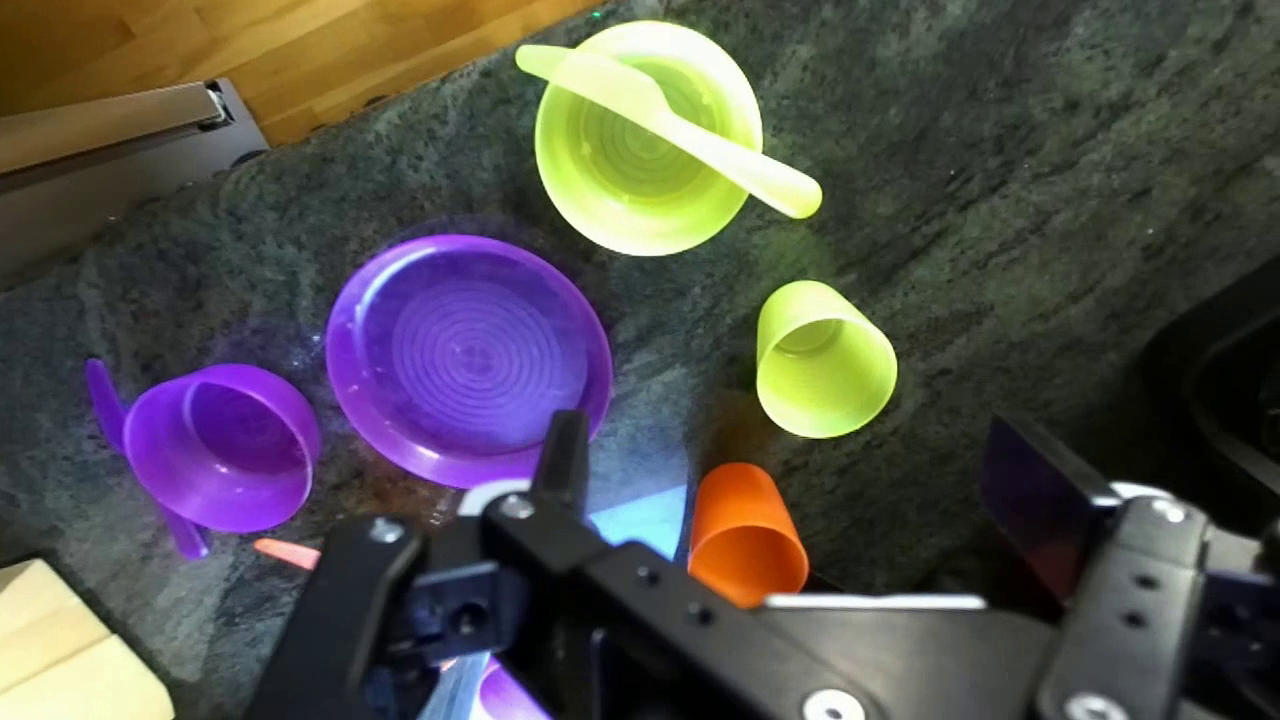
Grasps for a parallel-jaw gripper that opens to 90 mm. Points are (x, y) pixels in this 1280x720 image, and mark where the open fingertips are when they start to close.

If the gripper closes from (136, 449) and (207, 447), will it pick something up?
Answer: Yes

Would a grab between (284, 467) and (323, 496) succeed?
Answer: Yes

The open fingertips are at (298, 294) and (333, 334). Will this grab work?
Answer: No

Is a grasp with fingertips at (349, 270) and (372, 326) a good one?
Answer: No

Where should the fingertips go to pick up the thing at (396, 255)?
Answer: [[332, 283], [389, 313]]

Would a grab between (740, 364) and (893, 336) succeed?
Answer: Yes

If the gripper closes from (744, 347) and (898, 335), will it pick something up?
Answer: Yes

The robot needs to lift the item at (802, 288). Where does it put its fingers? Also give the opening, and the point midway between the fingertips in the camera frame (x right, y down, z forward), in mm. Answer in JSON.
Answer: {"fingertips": [[745, 386], [891, 326]], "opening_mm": 90, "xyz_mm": [100, -3, 430]}

